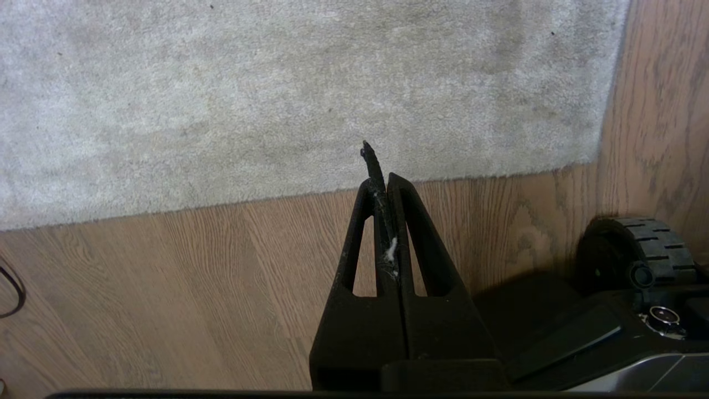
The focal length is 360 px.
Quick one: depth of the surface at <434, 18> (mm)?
Roughly 392 mm from the viewpoint.
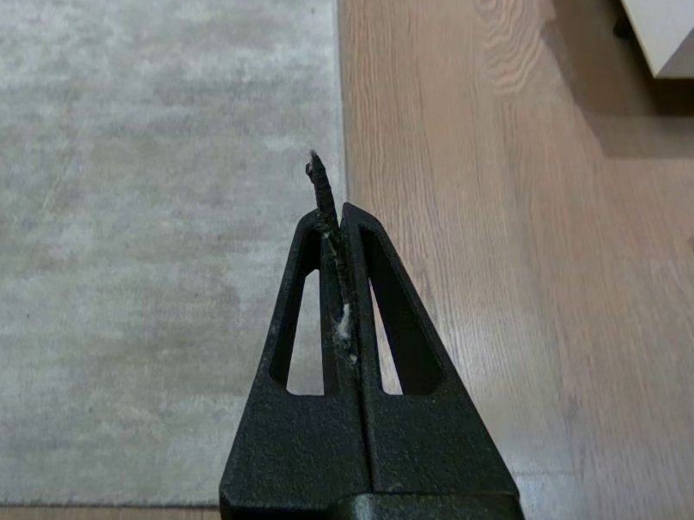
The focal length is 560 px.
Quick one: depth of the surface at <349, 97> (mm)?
Roughly 973 mm from the viewpoint.
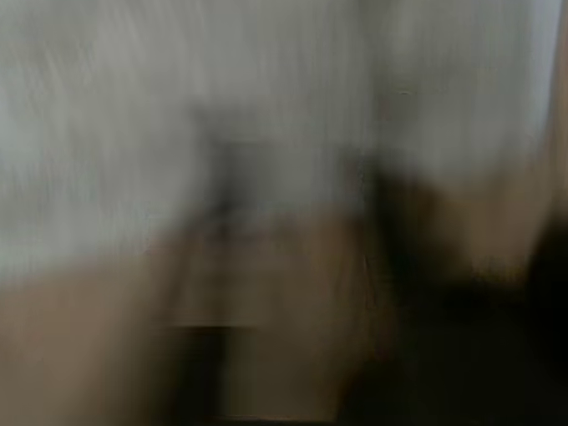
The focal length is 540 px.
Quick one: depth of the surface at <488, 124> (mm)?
Roughly 426 mm from the viewpoint.
